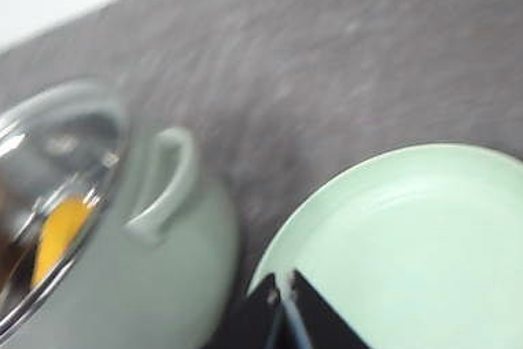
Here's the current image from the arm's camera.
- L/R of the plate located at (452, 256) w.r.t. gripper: right
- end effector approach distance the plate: 20.2 cm
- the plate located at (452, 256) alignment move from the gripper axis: right 9.8 cm and down 10.6 cm
